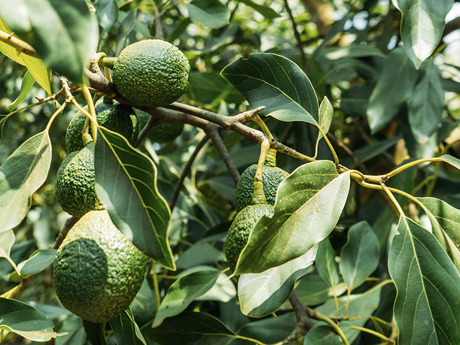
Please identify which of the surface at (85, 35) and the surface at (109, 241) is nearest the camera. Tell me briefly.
the surface at (85, 35)

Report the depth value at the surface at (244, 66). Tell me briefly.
About 19.8 inches from the camera.

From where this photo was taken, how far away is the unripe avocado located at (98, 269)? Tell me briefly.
It's about 16.5 inches away.

